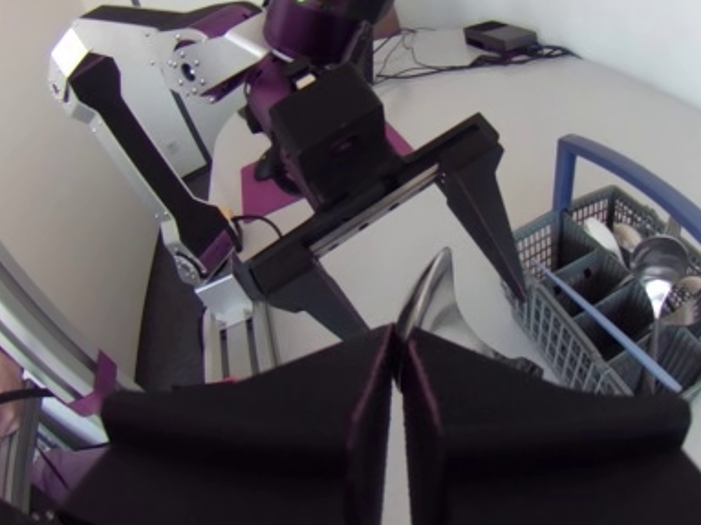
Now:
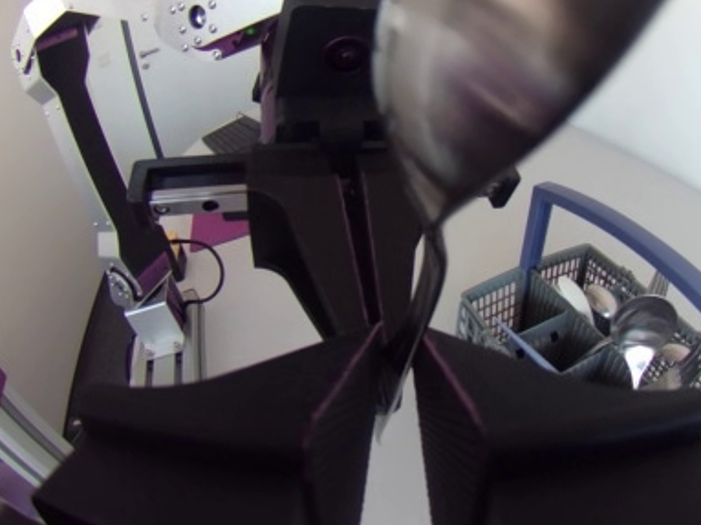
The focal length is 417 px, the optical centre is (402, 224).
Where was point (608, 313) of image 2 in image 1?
[632, 250]
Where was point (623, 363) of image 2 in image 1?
[646, 295]
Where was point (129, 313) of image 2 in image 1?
[198, 290]
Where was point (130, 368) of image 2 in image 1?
[203, 339]
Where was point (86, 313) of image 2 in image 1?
[142, 295]
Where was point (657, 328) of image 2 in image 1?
[670, 264]
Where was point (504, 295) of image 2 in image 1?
[540, 237]
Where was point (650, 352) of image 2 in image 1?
[667, 285]
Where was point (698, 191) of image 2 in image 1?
out of view
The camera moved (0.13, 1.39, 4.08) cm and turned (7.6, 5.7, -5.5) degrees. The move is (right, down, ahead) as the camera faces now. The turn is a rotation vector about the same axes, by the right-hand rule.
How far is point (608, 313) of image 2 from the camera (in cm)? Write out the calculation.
In image 1: (632, 250)
Lens distortion: too large to triangulate
Depth ≈ 32.2 cm
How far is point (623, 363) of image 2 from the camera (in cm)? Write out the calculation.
In image 1: (646, 295)
Lens distortion: too large to triangulate
Depth ≈ 26.2 cm
